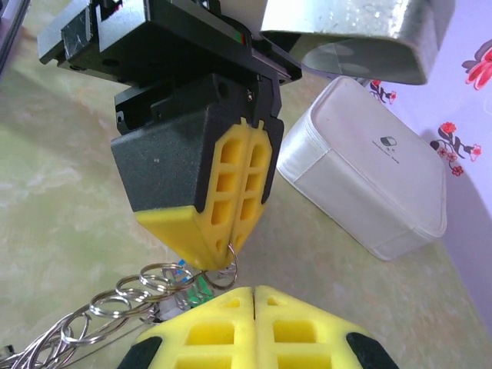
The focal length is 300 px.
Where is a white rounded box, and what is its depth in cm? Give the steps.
Position in the image: (350, 157)
Edges: (303, 115), (442, 234)
Size in the image = sqrt((442 - 303)^2 + (234 - 115)^2) = 183 px
Actual size ≈ 25.1 cm
Distance from the camera = focal length * actual size / size in the image = 300 * 25.1 / 183 = 41.1 cm
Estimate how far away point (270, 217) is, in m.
0.40
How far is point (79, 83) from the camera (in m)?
0.37
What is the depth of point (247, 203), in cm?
13.7
